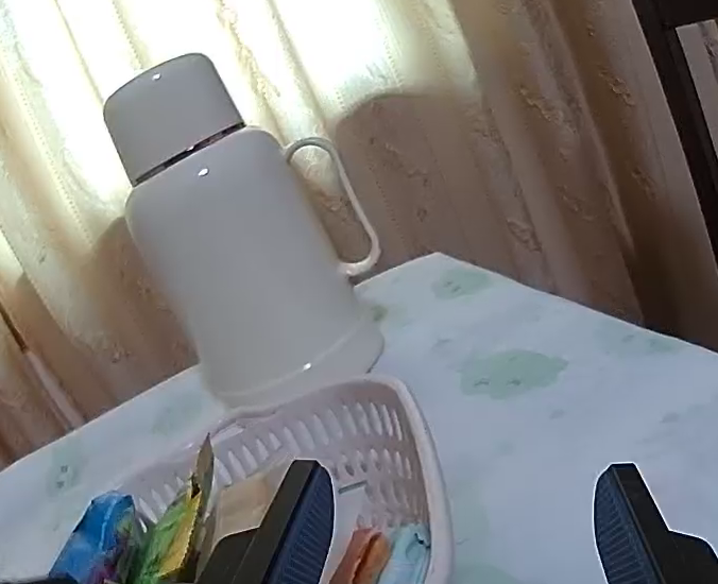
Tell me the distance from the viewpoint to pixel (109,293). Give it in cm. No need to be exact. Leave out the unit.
95
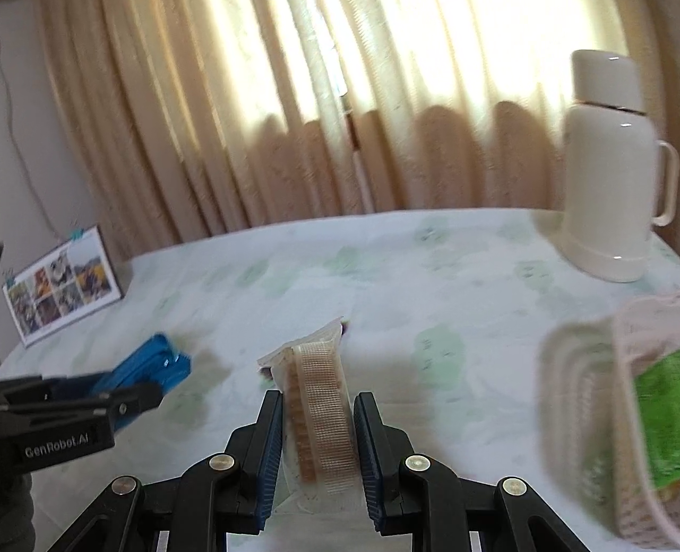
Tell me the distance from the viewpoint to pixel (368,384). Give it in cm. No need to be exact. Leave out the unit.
23
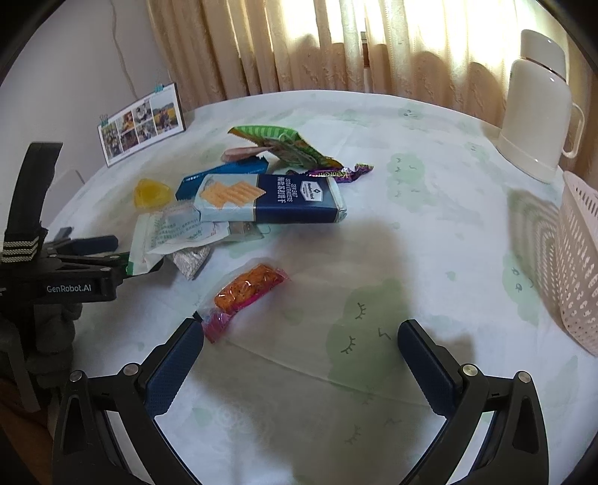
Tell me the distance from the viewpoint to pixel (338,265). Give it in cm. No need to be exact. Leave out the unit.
15
